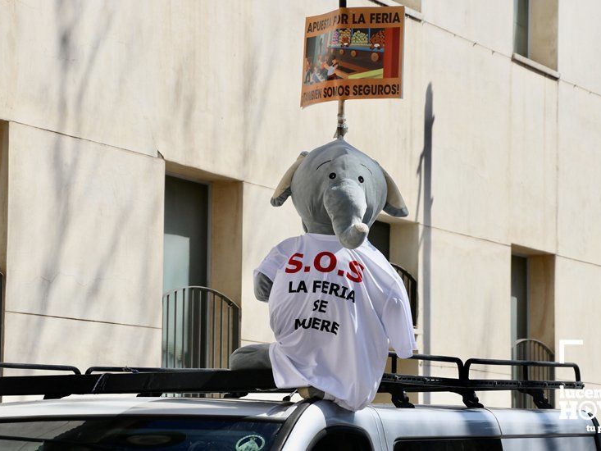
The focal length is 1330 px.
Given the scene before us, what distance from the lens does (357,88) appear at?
1067cm

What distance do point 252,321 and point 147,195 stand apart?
1.62 m

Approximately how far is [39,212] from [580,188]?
8535 mm

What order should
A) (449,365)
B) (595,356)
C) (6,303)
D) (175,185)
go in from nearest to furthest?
(6,303) → (175,185) → (449,365) → (595,356)

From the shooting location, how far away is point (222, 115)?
1133 cm

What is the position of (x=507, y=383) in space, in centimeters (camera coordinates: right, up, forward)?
(85, -65, 546)

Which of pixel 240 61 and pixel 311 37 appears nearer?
pixel 311 37

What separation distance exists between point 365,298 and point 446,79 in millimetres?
9431

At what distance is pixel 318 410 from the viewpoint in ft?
13.4

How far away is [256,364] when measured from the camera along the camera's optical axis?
4972 mm

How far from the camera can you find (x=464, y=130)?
47.4ft

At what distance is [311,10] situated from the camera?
1248 centimetres

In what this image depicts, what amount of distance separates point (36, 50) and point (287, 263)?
16.5ft

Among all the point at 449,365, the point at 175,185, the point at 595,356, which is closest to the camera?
the point at 175,185

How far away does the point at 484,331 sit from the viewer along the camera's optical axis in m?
14.6

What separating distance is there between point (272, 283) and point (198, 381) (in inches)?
49.9

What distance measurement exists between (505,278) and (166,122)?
562 centimetres

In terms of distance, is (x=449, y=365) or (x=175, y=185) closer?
(x=175, y=185)

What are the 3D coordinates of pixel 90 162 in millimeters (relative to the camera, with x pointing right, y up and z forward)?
(-1601, 479, 10172)

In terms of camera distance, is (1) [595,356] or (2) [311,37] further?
(1) [595,356]

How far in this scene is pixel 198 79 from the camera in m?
11.1

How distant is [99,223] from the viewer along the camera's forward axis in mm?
10220

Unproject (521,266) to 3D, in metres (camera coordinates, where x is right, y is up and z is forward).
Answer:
(2.66, -0.49, 16.07)
